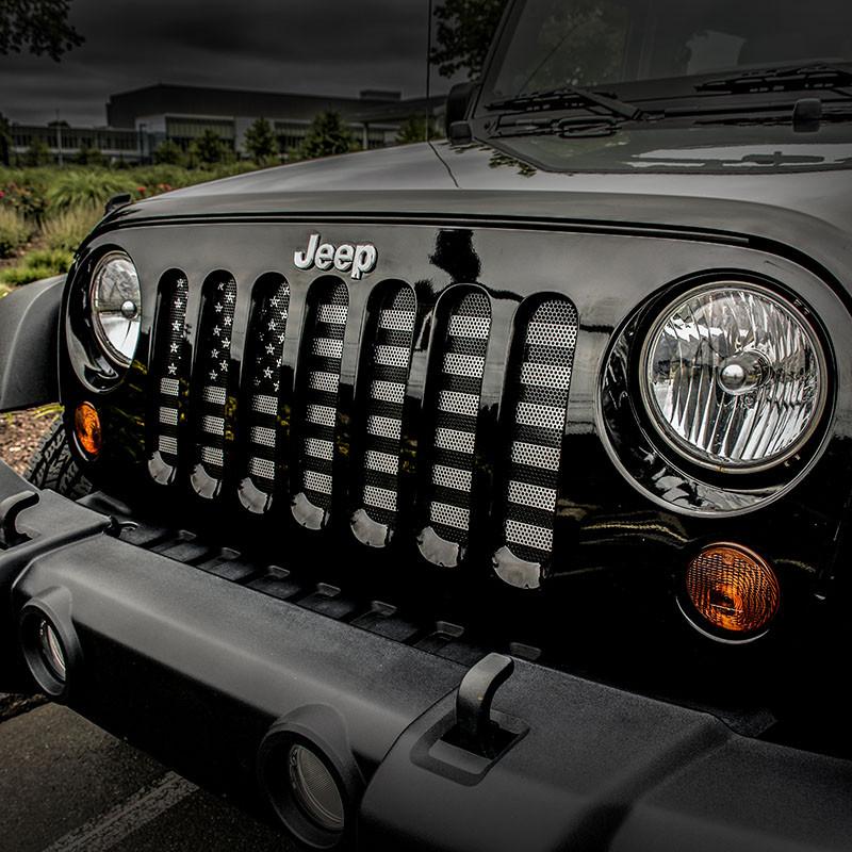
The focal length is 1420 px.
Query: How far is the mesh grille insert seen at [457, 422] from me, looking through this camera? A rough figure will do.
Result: Somewhere near 190 centimetres.
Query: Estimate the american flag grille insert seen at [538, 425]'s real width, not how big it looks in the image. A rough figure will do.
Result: Just about 7 centimetres.
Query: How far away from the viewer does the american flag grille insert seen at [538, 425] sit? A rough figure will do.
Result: It's 183 centimetres away.
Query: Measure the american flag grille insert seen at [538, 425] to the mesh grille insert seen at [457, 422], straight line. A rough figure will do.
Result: The distance is about 12 centimetres.
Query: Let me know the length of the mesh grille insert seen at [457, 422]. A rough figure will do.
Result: Probably 36 centimetres.
